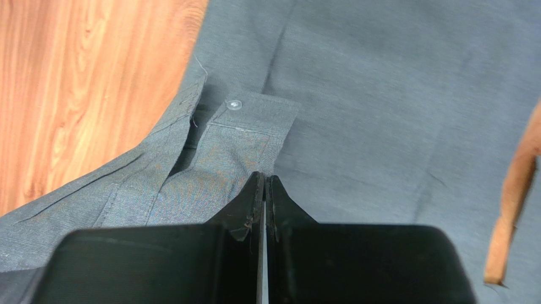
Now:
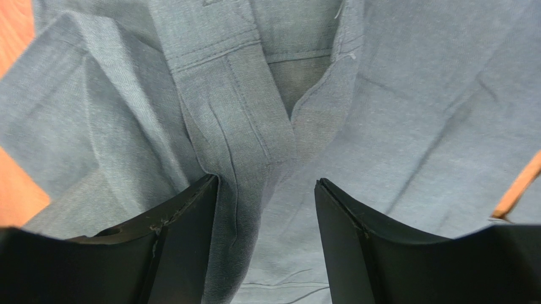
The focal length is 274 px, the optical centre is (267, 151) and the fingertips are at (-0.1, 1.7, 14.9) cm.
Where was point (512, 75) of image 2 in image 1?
[450, 169]
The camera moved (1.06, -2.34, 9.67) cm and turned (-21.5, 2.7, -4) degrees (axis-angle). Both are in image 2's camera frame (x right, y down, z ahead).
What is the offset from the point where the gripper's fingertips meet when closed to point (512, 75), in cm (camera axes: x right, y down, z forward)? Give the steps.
Same point in image 1: (450, 169)
Lens distortion: small
With the camera's turn undone = (450, 169) rotated by (21.5, -2.7, 4) degrees = (440, 77)
Parallax in x = 440 - 512 = -72 px
Pixels from centre = 440 - 267 = 173 px
Depth = (focal length × move right - pixels from centre × move ahead) / parallax = (274 × 1.06 - 173 × 9.67) / (-72) = (290.44 - 1672.91) / (-72) = -1382.47 / (-72) = 19.2 cm
Right of the camera ≈ 17.5 cm
Down from the camera ≈ -5.4 cm
From the fingertips = (right, down, depth) - fingertips = (17.5, -5.4, 19.2) - (-0.1, 1.7, 14.9) = (17.6, -7.1, 4.3) cm
Would the fingertips close on that exact spot? no
